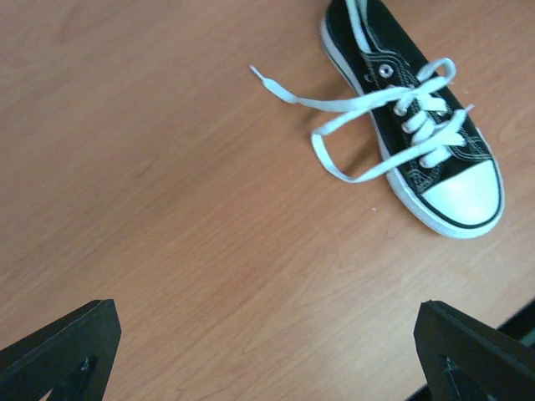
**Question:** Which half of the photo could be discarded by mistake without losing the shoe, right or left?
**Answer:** Left

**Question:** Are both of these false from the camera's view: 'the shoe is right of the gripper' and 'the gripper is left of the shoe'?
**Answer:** No

